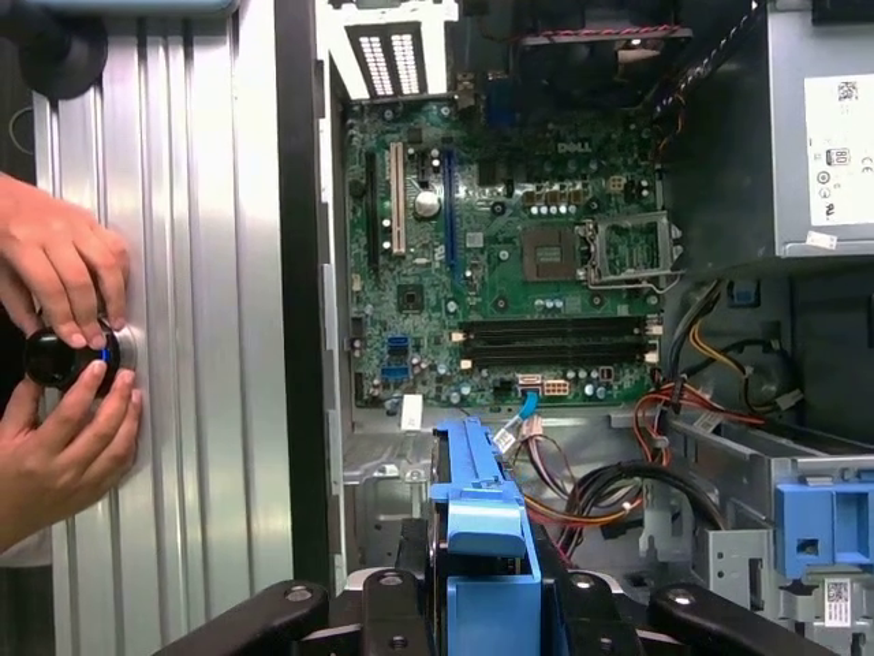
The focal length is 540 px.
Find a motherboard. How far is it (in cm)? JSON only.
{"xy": [511, 249], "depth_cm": 42.6}
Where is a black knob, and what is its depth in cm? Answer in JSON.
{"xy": [56, 365], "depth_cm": 40.6}
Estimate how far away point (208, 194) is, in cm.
44.9
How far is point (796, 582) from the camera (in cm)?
27.8
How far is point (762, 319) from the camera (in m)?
0.429
